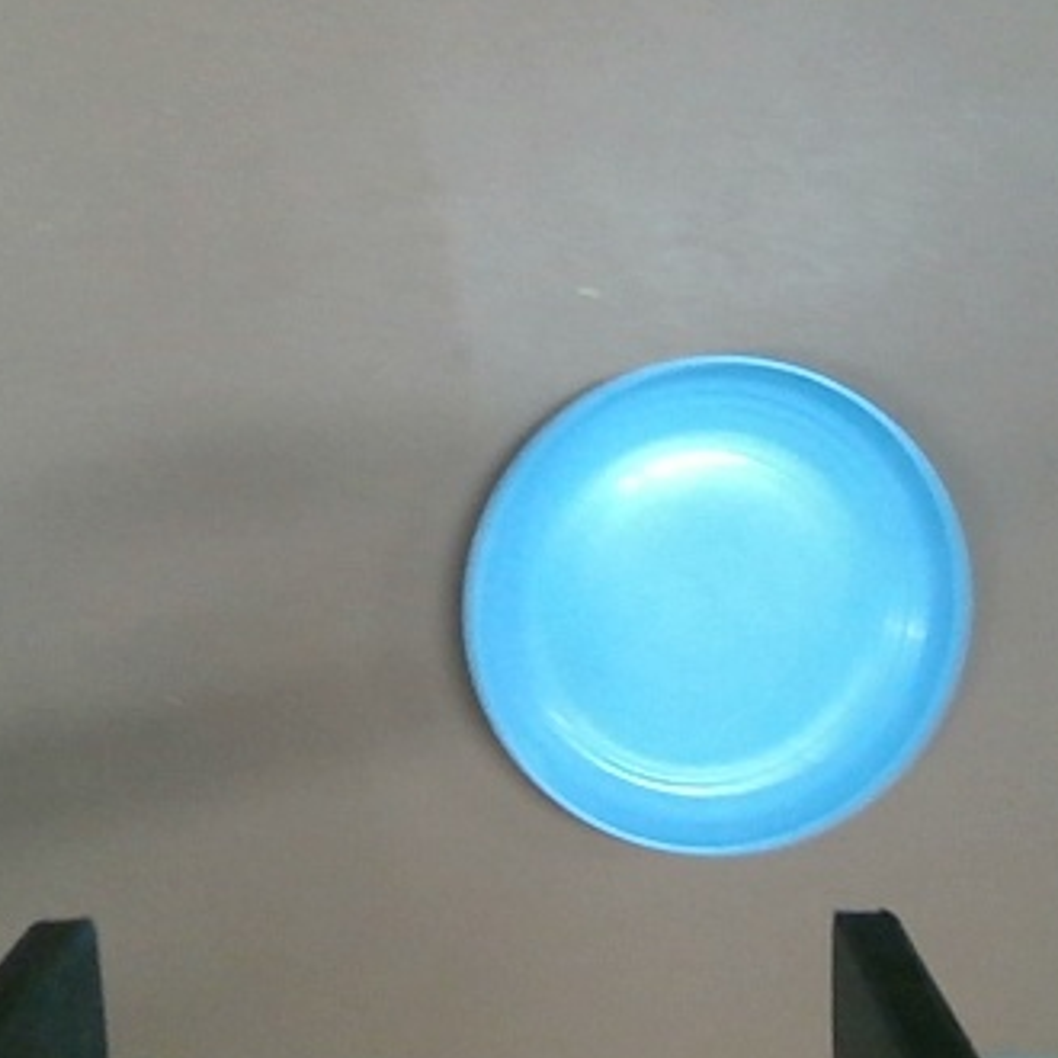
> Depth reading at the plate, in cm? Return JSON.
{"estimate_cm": 49.8}
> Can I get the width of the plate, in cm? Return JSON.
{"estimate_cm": 20.0}
